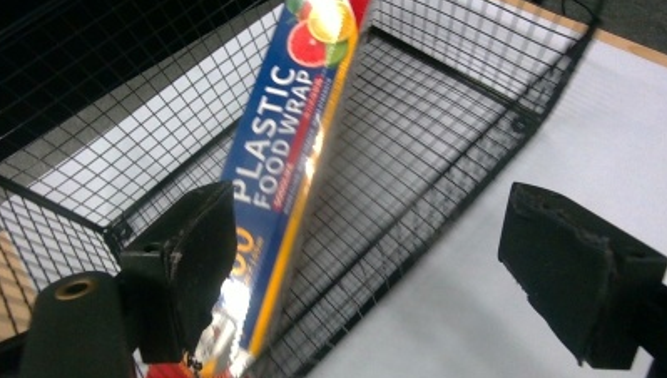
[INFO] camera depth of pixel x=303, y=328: 246 mm
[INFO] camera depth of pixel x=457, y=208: 267 mm
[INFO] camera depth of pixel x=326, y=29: 216 mm
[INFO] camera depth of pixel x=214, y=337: 182 mm
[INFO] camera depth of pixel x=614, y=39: 327 mm
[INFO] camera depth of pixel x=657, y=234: 239 mm
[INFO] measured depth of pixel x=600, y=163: 268 mm
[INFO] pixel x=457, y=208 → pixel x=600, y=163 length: 112 mm
